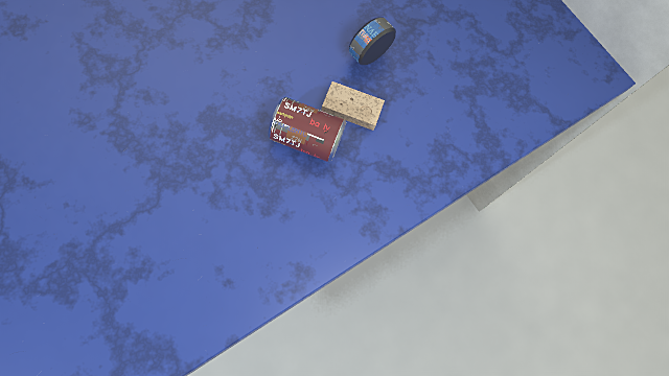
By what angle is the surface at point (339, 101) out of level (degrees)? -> 0
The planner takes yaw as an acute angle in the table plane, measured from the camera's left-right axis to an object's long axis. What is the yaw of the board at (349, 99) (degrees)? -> 19
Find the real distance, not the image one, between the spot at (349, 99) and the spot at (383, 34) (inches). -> 4.8
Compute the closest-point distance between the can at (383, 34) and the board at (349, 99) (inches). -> 1.9
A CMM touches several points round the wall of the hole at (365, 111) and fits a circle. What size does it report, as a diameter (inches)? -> 0.9
